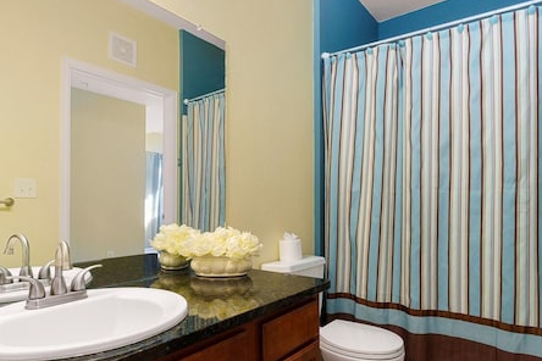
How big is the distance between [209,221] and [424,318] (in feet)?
4.24

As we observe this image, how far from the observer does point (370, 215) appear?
2129mm

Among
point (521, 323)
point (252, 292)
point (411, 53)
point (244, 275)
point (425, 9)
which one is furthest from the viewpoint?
point (425, 9)

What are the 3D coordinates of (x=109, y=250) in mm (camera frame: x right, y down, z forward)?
(-534, 235, 1192)

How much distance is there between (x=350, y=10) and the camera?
2.74 m

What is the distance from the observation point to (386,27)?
314 centimetres

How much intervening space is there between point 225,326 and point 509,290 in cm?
154

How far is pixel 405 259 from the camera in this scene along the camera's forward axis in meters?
1.99

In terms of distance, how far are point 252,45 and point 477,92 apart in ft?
3.87

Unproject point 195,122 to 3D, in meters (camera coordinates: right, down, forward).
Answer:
(-0.30, -0.23, 1.50)

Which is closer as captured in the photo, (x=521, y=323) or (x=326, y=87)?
(x=521, y=323)

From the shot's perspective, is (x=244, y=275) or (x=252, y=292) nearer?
(x=252, y=292)

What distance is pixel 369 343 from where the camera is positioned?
5.37 ft

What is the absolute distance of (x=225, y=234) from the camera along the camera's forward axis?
4.36 feet

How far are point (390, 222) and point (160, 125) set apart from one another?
1.38 m

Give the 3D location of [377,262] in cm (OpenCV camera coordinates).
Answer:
(62, 48, 208)

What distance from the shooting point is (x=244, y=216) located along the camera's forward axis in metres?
1.77

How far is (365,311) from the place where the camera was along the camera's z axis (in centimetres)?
210

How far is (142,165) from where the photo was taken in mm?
1275

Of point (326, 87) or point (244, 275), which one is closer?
point (244, 275)

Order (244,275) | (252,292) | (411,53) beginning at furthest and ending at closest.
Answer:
(411,53), (244,275), (252,292)

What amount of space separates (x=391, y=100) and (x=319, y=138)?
50 cm

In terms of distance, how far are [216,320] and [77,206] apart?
570 millimetres
